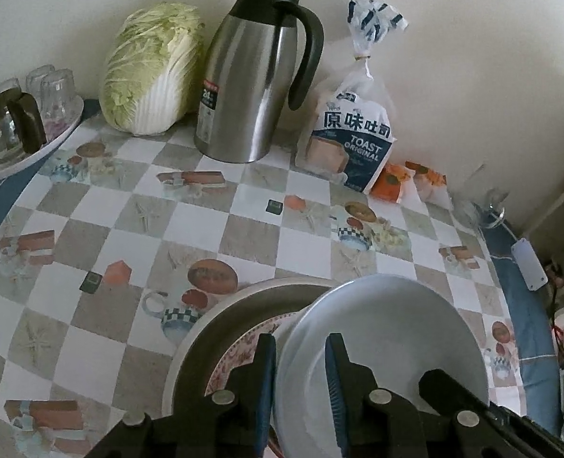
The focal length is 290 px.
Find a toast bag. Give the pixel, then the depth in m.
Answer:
(353,131), 0.381 m

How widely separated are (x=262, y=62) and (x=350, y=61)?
0.17m

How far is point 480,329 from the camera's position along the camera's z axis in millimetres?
341

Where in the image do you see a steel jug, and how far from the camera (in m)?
(251, 79), 0.343 m

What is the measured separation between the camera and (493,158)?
48.8cm

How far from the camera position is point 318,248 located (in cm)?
35.7

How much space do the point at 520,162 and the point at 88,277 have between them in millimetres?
789

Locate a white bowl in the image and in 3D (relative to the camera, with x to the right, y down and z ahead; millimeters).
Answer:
(398, 350), at (65, 66, 142)

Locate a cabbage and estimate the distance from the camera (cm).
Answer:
(151, 70), 31.4 cm

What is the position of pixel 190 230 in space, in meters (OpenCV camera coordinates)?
(-0.105, 0.000, 0.324)

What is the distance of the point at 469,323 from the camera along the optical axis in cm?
34.3

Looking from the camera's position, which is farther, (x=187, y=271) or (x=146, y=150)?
(x=146, y=150)

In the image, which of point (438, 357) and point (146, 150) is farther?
point (146, 150)

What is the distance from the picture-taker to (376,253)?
0.38 meters

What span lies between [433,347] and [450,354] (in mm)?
12

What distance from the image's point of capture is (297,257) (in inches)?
13.34

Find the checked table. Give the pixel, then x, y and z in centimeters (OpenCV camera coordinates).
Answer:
(109, 245), at (-19.2, 1.3, 28.3)

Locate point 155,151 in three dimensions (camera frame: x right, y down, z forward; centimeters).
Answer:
(-18.9, -12.0, 40.0)

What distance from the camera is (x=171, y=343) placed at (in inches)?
9.40

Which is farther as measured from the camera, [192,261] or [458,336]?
[192,261]

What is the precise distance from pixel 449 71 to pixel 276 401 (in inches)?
21.06

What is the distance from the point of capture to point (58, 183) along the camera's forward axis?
0.32 meters
